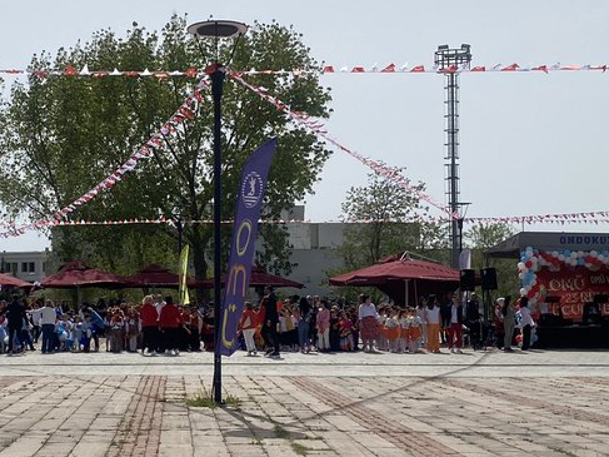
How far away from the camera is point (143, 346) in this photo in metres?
29.7

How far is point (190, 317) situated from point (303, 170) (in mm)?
16062

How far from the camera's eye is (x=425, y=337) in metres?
31.2

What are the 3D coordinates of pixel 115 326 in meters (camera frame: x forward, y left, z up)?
(31.55, 5.27, -2.73)

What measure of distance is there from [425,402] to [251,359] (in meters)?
11.6

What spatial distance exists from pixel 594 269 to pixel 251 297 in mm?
14383

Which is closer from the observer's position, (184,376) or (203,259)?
(184,376)

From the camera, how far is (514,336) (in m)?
34.8

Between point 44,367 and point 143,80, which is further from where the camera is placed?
point 143,80

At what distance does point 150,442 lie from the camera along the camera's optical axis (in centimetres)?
1025

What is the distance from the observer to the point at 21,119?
4793 centimetres

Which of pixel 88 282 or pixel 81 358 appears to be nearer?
pixel 81 358

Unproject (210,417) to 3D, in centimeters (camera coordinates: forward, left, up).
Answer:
(1258, 104, -209)

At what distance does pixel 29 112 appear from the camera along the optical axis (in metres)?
47.8

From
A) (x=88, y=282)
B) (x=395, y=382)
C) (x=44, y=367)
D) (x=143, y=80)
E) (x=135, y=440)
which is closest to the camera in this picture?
(x=135, y=440)

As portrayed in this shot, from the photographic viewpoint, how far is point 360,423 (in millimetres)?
12264

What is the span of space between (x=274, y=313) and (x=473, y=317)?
8.77 meters

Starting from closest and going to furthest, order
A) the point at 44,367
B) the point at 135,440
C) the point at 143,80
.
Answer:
the point at 135,440 < the point at 44,367 < the point at 143,80

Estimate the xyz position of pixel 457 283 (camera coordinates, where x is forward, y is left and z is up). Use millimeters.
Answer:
(33452, -4271, -1578)

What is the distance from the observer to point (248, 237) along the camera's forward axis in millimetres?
12689

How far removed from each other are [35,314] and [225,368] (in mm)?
10041

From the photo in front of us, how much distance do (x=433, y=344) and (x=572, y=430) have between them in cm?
1924

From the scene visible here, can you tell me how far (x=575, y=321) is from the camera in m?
34.2
